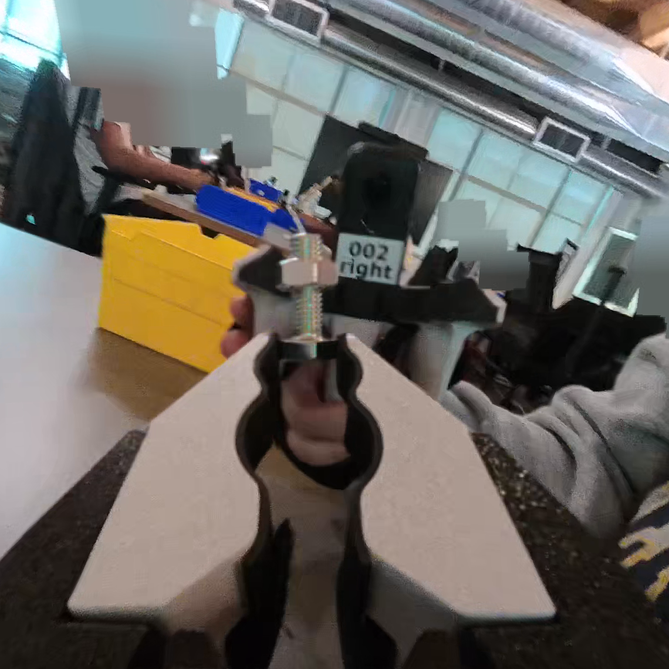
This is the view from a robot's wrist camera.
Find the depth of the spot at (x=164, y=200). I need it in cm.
171.9 centimetres

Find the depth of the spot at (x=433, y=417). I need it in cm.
9.9 centimetres

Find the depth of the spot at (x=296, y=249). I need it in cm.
13.8 centimetres

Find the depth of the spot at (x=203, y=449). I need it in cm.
8.7 centimetres

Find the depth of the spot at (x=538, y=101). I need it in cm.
538.3 centimetres

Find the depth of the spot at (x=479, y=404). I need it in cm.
34.3 centimetres

